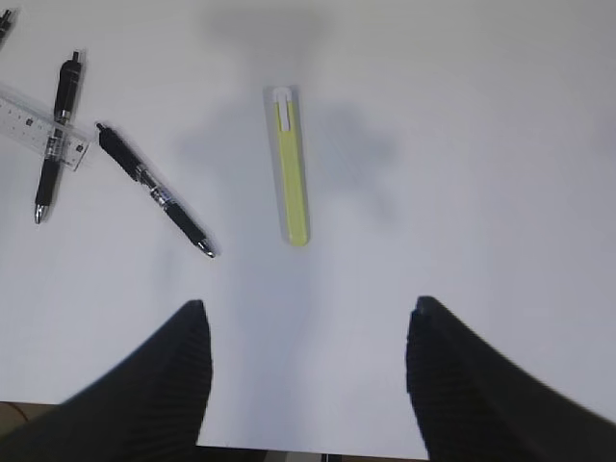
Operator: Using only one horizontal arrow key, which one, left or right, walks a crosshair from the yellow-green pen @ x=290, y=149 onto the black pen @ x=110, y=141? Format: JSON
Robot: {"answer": "left"}
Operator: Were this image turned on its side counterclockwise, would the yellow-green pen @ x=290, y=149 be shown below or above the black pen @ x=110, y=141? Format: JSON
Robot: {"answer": "above"}
